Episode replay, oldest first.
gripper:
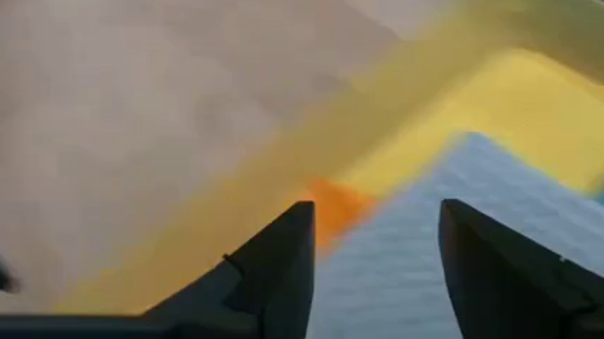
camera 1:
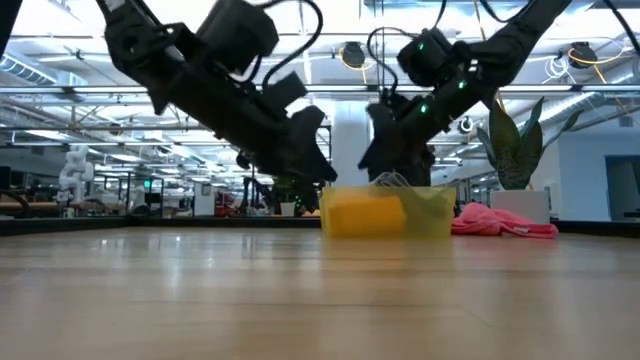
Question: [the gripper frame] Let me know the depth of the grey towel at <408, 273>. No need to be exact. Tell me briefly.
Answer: Roughly 0.14 m from the viewpoint.

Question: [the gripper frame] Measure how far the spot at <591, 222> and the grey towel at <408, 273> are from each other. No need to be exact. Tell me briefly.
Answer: Around 0.06 m, point to point.

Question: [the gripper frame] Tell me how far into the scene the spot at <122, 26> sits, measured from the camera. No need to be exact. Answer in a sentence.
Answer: It's 0.36 m away.

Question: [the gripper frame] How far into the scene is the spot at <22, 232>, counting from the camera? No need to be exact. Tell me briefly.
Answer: Approximately 0.27 m.

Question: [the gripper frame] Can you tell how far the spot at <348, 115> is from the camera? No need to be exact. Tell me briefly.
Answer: Roughly 0.26 m.

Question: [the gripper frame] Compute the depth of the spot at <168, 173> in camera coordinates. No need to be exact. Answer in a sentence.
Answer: Its depth is about 0.27 m.

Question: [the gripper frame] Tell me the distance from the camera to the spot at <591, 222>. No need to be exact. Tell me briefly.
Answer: Maybe 0.14 m.

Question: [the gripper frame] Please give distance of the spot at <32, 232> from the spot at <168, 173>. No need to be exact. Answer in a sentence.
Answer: The distance is about 0.08 m.

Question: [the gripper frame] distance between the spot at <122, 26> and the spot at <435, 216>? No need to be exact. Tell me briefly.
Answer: About 0.30 m apart.

